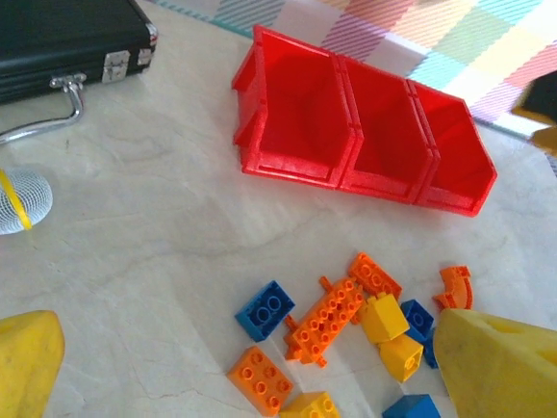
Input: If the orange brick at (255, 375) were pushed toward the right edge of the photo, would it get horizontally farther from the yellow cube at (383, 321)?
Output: no
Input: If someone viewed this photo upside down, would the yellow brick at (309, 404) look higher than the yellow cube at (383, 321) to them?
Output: yes
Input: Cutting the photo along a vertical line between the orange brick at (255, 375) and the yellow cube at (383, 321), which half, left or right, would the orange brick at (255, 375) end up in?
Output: left
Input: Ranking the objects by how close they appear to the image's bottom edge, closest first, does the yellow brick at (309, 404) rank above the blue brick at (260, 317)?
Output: yes
